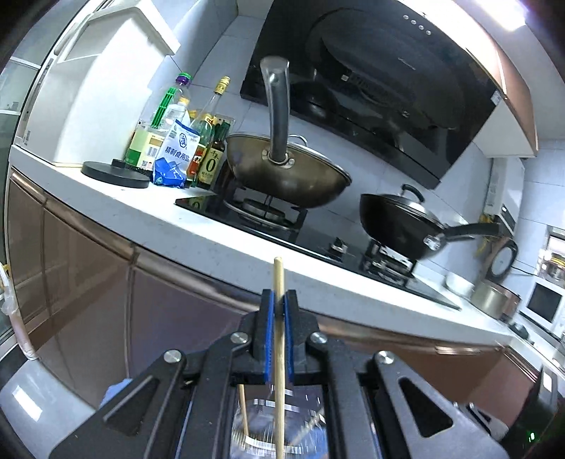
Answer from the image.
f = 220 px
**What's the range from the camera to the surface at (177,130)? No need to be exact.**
414 mm

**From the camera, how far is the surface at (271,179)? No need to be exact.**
431 mm

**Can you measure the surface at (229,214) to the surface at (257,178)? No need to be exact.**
110 mm

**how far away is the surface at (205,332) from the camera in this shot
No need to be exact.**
267 mm

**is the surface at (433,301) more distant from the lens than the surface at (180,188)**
No

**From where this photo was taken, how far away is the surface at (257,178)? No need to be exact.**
447 mm

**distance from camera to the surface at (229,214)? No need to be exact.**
389 mm

